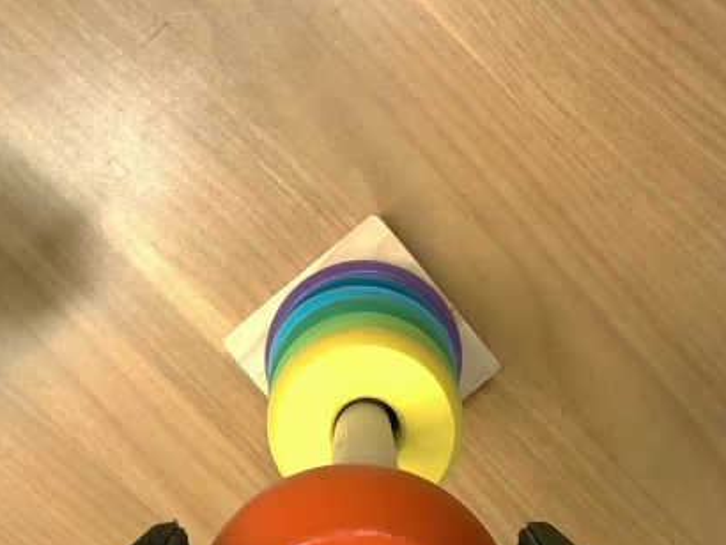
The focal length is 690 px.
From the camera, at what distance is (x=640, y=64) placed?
301 millimetres

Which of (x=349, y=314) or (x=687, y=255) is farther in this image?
(x=687, y=255)

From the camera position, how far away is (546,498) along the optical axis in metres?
0.309

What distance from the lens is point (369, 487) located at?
8.9 centimetres

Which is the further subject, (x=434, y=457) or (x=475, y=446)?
(x=475, y=446)

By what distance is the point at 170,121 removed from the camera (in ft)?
0.979

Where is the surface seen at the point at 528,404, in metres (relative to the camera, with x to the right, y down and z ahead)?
(0.074, 0.059, 0.307)

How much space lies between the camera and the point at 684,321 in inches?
12.08

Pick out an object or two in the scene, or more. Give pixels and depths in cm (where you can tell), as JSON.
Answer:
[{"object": "peg", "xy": [363, 436], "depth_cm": 14.6}, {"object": "purple ring", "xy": [363, 268]}, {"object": "tower", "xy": [363, 317], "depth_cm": 18.5}, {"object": "orange ring", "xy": [355, 506]}, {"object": "yellow ring", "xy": [303, 413]}]

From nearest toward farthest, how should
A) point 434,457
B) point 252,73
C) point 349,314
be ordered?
point 434,457
point 349,314
point 252,73

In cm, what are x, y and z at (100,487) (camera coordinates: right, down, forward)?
(-11.9, 9.8, 30.4)

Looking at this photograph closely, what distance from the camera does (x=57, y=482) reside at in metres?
0.303

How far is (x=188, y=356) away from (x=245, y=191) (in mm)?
77

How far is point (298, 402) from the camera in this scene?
0.544ft

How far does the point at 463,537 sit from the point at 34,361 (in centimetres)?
26.7

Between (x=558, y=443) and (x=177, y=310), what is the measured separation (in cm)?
18.0

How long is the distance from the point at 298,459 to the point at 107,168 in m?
0.185

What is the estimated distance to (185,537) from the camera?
8.9 centimetres
